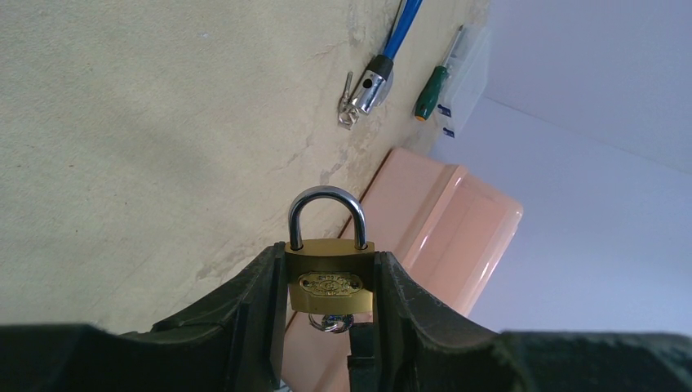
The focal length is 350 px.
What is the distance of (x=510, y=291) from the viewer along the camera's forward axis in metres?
0.699

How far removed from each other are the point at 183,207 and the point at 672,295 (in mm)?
827

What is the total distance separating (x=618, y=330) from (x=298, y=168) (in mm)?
672

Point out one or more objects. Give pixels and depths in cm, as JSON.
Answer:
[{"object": "small brass padlock", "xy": [330, 282], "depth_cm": 13.0}, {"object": "tiny silvery key", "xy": [332, 322], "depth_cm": 14.7}]

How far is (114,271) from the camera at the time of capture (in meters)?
0.221

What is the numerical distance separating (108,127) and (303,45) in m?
0.150

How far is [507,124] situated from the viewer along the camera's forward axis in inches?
32.20

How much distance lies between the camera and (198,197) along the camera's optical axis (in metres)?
0.253

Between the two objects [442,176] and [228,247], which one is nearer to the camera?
[228,247]

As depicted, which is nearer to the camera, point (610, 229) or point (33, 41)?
point (33, 41)

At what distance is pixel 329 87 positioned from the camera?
0.326m

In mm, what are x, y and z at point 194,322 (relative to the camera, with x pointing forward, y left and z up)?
(72, 32, -25)

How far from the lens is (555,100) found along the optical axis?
0.729 meters

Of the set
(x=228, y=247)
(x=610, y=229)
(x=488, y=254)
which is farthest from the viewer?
(x=610, y=229)

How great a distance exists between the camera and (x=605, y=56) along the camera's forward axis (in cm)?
58.2

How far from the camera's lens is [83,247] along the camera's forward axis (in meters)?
0.196

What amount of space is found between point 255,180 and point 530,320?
62.3cm

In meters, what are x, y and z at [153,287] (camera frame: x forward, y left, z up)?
(0.258, 0.146, -0.066)
